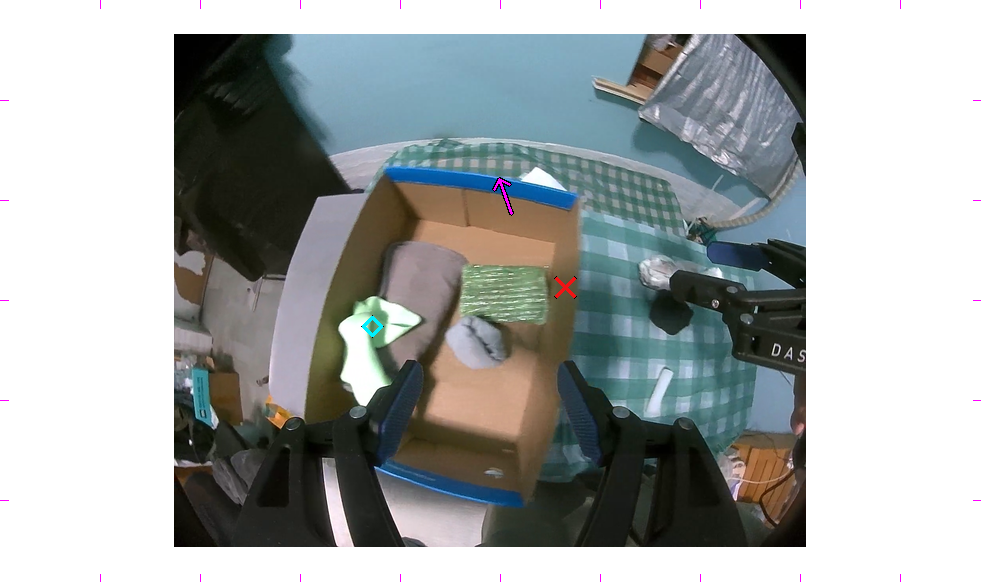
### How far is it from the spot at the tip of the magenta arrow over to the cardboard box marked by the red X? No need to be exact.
13cm

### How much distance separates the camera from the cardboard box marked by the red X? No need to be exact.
23cm

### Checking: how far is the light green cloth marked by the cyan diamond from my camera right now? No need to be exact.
23cm

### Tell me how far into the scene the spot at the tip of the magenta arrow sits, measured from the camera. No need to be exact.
23cm

